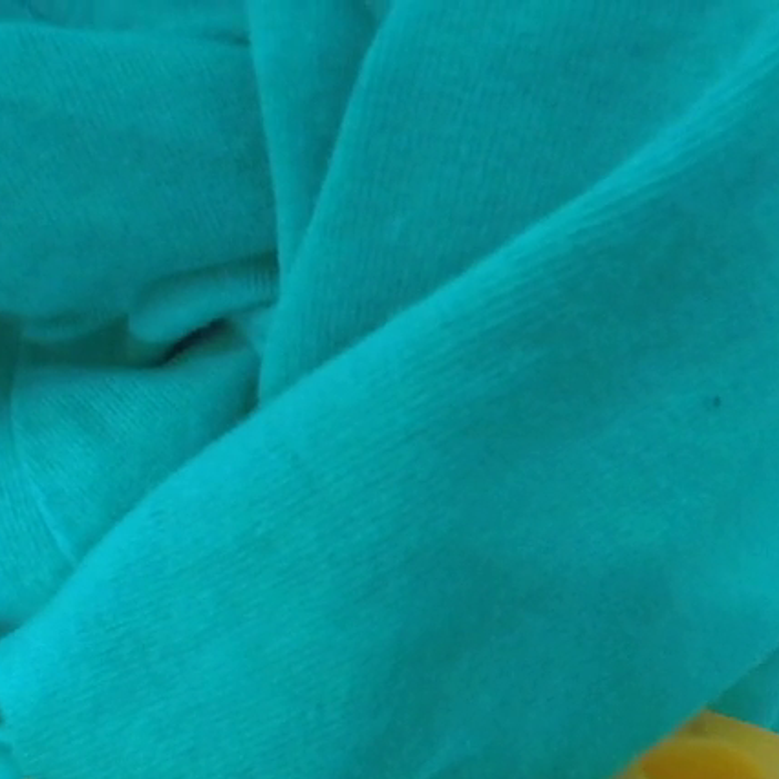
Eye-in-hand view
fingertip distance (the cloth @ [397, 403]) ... 54 millimeters
